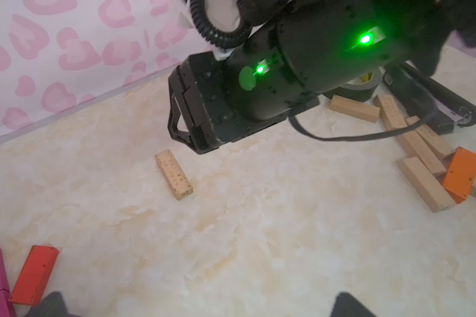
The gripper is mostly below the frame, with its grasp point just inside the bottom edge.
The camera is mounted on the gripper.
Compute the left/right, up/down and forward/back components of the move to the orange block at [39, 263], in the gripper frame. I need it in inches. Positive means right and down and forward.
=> (-7.5, 6.8, 6.9)
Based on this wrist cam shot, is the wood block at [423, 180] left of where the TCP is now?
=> No
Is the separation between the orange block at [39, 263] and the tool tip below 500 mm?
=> Yes
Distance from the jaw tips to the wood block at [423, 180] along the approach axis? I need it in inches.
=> 10.1
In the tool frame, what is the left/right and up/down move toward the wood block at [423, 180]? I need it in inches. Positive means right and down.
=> (12.2, 4.6)
